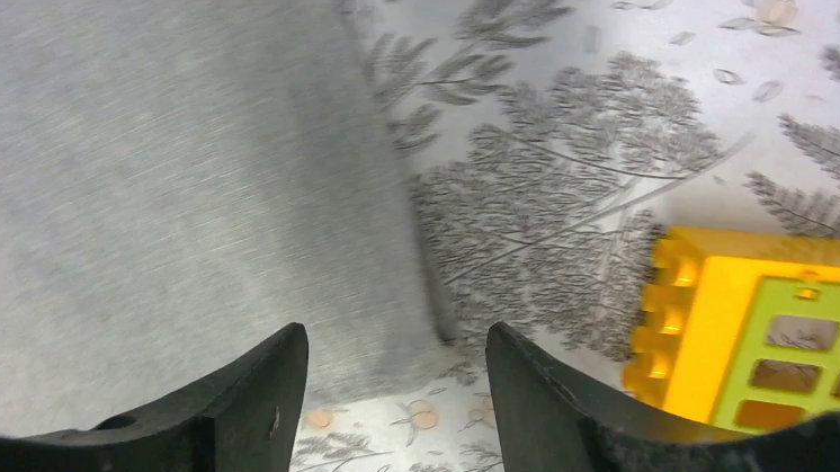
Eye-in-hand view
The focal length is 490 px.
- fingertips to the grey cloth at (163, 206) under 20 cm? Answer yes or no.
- yes
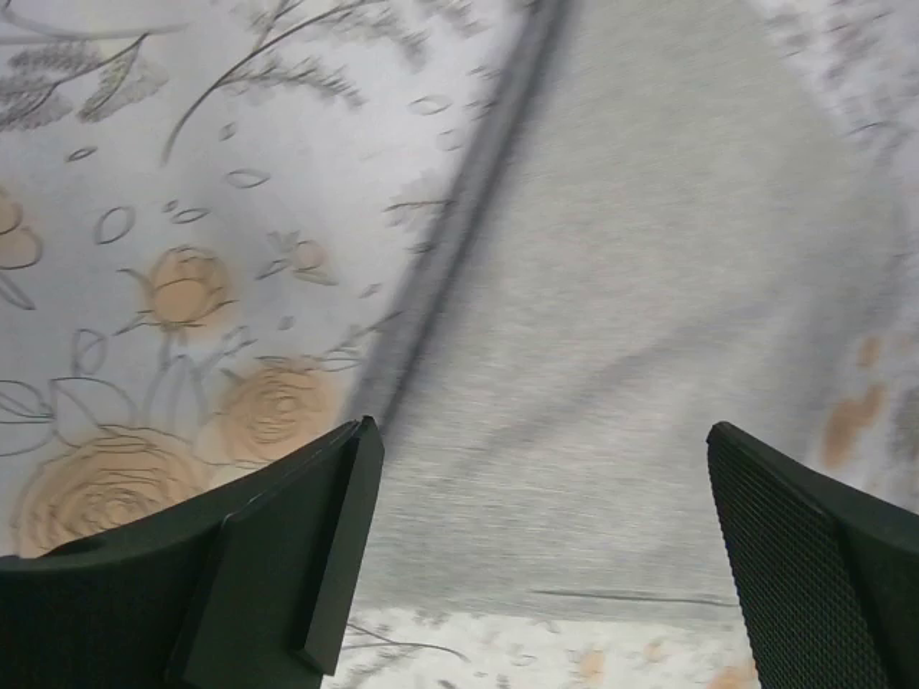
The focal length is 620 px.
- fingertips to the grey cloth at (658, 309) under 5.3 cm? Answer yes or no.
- no
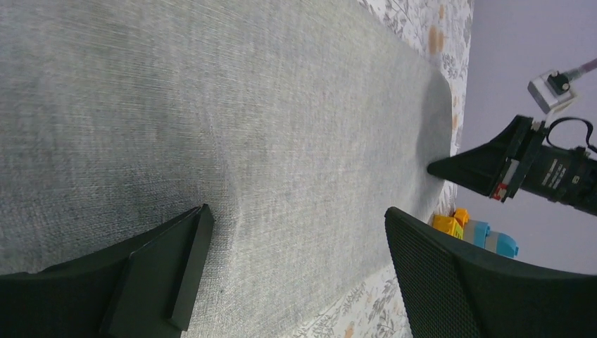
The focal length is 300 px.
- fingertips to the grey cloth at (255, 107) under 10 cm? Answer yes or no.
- yes
